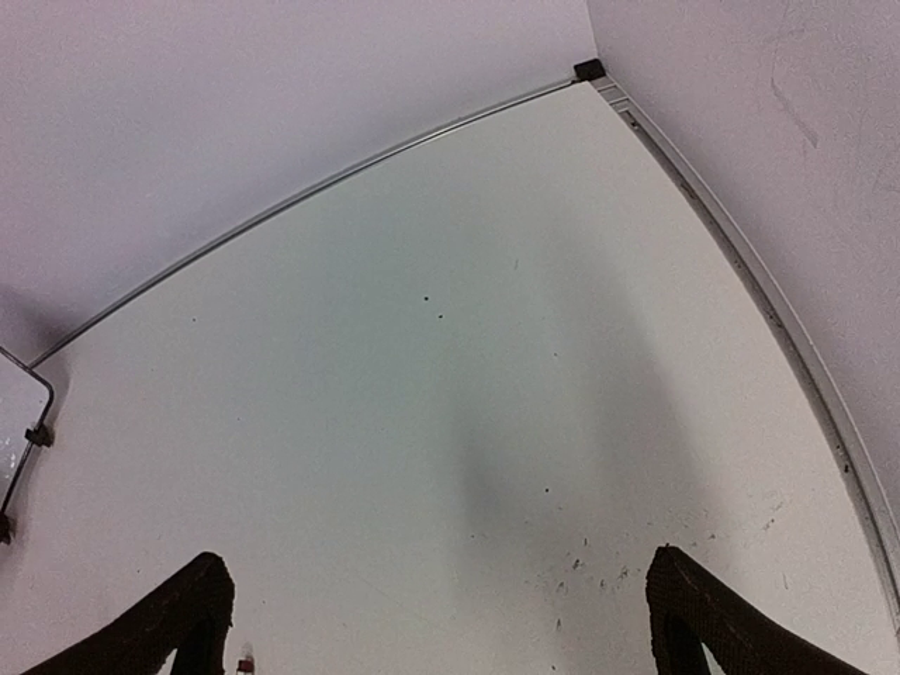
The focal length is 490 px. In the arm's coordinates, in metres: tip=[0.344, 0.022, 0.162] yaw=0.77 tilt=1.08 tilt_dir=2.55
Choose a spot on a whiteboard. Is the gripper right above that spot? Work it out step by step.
Whiteboard: pixel (483, 376)
Going straight down, the gripper lands at: (560, 598)
Gap right in the image ≈ -0.037 m
Gap up in the image ≈ 0.142 m
Image right, in the arm's axes = (cos(yaw), sin(yaw)) = (cos(0.77), sin(0.77)) = (0.718, 0.696)
Image up, in the arm's axes = (-sin(yaw), cos(yaw)) = (-0.696, 0.718)
Move = gap right × image right + gap up × image up = -0.037 × (0.718, 0.696) + 0.142 × (-0.696, 0.718) = (-0.125, 0.076) m
Target = tip + move = (0.344, 0.022) + (-0.125, 0.076) = (0.219, 0.098) m
Length of the move = √((-0.125)² + 0.076²) = 0.146 m
Lined up (within 0.02 m)? 0.146 ≥ 0.02, so no
